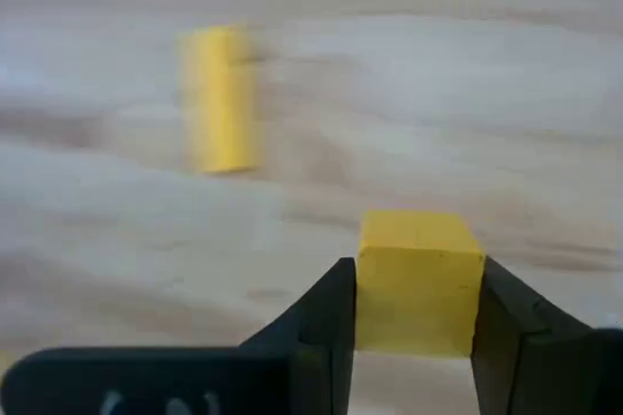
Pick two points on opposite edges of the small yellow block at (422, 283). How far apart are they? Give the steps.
Actual size: about 2.9 cm
Opposite edges: (356, 277), (480, 289)
Apparent size = sqrt((480 - 356)^2 + (289 - 277)^2) = 125 px
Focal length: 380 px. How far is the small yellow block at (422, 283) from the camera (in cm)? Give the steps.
Depth = focal length * actual size / apparent size = 380 * 2.9 / 125 = 8.8 cm
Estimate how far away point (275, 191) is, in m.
0.251
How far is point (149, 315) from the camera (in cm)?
29.1
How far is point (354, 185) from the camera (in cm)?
23.4
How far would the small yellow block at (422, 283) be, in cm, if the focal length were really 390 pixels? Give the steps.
Depth = focal length * actual size / apparent size = 390 * 2.9 / 125 = 9.0 cm
